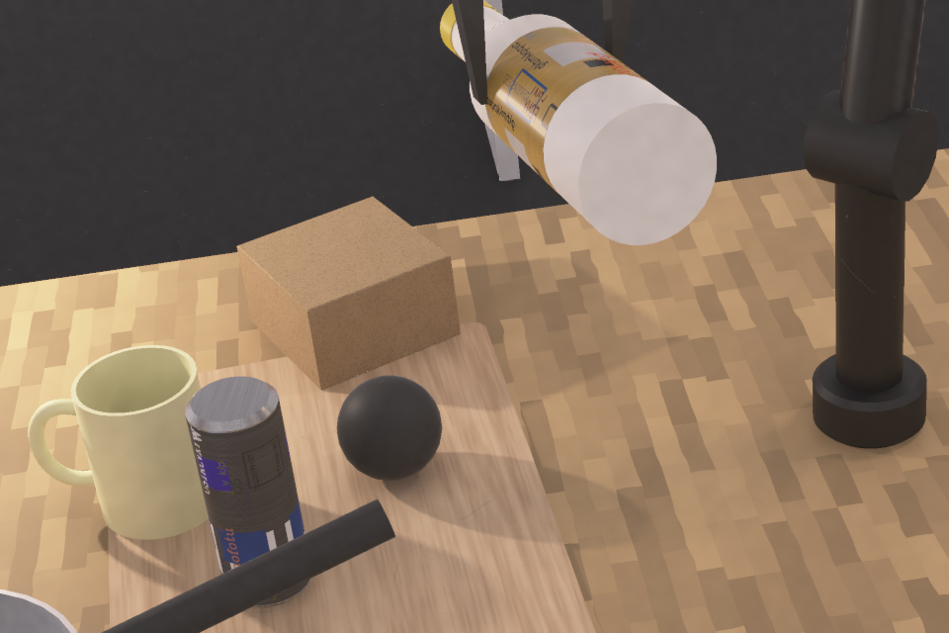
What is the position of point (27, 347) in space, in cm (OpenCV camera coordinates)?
(-33.2, 2.3, 138.9)

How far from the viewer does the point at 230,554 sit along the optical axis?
3.547ft

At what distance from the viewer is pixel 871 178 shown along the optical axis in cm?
107.7

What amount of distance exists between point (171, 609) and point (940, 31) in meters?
3.029

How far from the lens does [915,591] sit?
105.8 centimetres

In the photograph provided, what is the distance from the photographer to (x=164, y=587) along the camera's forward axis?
44.44 inches

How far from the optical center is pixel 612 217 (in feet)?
2.460

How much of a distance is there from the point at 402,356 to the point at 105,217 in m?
2.175

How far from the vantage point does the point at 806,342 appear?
1.285m

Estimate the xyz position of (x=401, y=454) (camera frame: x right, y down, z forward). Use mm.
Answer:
(-45, 85, 1159)

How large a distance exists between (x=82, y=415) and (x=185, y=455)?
0.067 m

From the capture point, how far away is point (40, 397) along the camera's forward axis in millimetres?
1329

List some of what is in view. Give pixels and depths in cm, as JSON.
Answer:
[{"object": "ball", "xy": [388, 427], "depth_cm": 115.4}, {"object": "box", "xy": [349, 291], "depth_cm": 127.4}]

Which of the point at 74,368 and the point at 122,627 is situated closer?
the point at 122,627

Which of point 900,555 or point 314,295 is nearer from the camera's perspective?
point 900,555

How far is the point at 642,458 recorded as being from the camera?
119.2 centimetres

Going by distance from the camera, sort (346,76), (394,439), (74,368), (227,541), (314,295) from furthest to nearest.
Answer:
(346,76)
(74,368)
(314,295)
(394,439)
(227,541)

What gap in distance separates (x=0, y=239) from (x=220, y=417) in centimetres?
243.7
